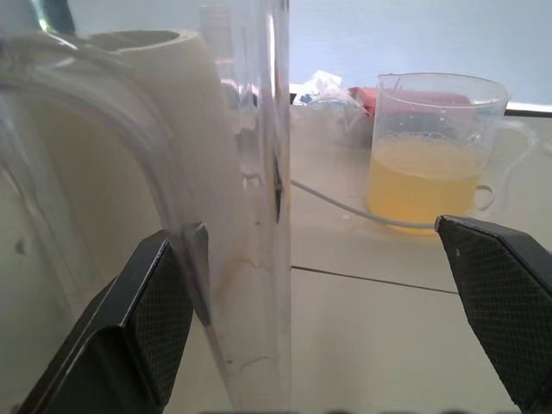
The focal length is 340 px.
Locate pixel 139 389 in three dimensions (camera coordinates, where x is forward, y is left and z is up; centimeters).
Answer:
(6.3, 2.5, -3.4)

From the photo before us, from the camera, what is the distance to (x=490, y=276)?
0.076 m

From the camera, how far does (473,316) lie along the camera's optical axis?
82mm

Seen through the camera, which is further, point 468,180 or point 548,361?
point 468,180

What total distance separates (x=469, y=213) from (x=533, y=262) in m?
0.247

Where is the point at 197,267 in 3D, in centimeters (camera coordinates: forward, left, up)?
(8.3, 1.8, -1.5)

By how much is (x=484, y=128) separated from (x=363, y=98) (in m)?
0.166

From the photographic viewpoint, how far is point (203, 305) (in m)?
0.085

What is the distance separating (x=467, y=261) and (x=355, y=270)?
0.152m

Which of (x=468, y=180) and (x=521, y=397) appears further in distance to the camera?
(x=468, y=180)

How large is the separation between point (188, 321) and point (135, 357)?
2.1 cm

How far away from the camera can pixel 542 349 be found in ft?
0.203

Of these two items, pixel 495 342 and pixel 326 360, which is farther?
pixel 326 360

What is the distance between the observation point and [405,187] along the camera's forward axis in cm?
26.8

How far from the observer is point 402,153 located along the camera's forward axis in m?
0.258

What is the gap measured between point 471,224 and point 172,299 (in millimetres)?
75

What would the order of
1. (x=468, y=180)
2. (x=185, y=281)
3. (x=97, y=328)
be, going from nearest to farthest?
(x=97, y=328)
(x=185, y=281)
(x=468, y=180)

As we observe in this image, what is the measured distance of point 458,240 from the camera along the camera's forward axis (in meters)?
0.090

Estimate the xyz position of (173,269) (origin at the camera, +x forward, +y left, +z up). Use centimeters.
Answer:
(7.5, 2.1, -1.4)

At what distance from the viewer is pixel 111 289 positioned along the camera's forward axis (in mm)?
64

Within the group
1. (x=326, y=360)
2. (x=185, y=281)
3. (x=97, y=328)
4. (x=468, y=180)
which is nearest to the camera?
(x=97, y=328)

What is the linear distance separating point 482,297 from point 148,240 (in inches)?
3.08

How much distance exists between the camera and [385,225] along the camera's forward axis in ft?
0.911
